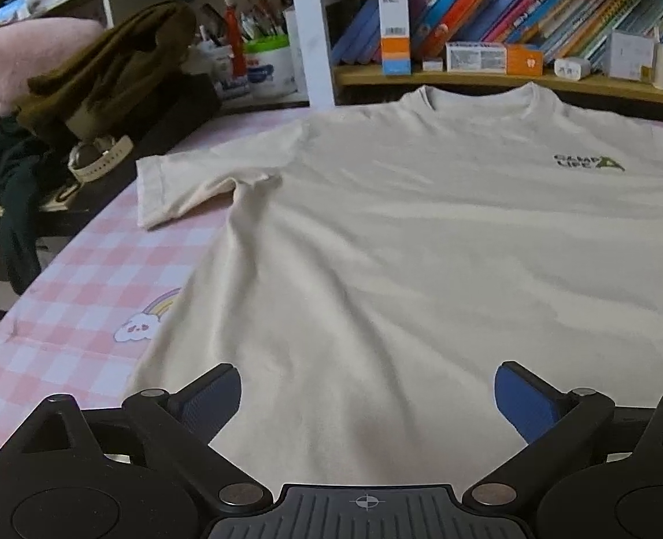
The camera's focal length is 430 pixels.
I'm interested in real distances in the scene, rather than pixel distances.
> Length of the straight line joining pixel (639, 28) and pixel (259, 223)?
roughly 63.5 cm
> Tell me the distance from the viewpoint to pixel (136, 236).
roughly 37.9 cm
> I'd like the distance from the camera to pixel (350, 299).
roughly 26.7 cm
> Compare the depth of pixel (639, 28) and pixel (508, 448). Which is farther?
pixel (639, 28)
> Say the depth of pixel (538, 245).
roughly 28.3 cm
